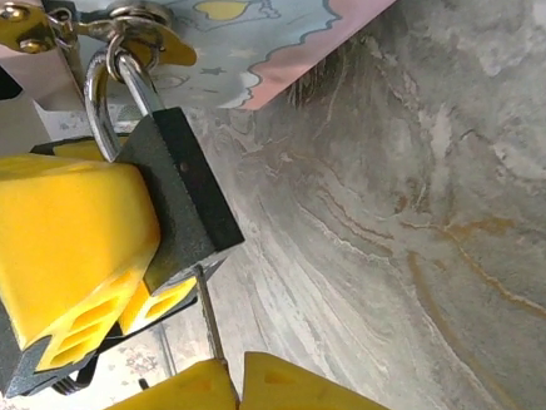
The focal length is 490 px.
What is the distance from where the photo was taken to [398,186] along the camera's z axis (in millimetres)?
109

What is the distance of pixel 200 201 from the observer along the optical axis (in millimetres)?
72

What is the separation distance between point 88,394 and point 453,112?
76.5 centimetres

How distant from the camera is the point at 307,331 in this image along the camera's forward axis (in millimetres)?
167

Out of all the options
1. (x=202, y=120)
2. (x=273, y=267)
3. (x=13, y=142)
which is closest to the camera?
(x=13, y=142)

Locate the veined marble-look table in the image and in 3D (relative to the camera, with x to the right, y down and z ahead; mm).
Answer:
(481, 207), at (35, 0, 86)

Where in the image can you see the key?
[209, 315]

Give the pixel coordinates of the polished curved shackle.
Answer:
(100, 103)

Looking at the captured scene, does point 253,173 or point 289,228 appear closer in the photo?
point 289,228

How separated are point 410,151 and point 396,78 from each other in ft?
0.054

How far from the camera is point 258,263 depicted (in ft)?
0.712

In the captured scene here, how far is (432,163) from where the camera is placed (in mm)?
98

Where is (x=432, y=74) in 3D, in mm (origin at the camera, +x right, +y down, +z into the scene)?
(30, -25, 96)

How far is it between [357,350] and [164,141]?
0.087m

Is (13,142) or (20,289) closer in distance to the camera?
(20,289)

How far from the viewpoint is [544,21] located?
71 mm

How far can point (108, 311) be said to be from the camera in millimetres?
87

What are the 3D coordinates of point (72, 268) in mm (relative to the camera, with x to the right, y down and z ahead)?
(-31, 10, 74)

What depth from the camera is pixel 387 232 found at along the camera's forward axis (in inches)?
4.53

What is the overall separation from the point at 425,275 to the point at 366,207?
26mm

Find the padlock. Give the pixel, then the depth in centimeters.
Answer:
[187, 189], 7.2 centimeters
